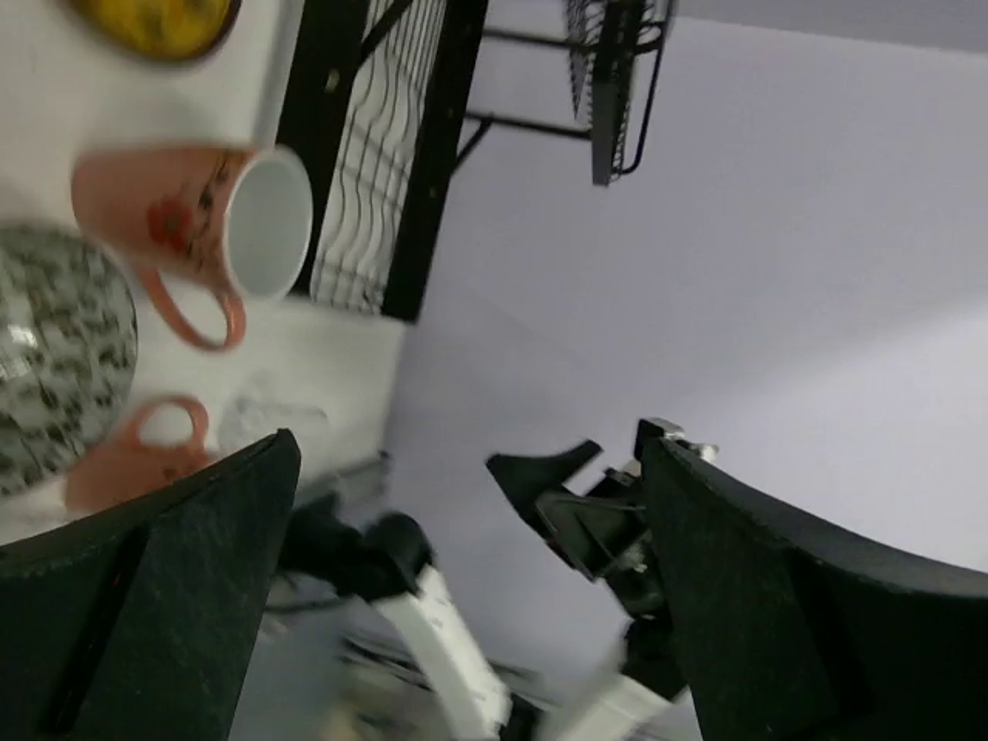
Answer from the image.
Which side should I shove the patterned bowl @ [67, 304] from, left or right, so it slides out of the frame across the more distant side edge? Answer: left
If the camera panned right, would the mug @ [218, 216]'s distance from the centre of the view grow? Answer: yes
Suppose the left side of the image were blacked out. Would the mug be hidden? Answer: yes
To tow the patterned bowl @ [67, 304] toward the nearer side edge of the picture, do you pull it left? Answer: yes
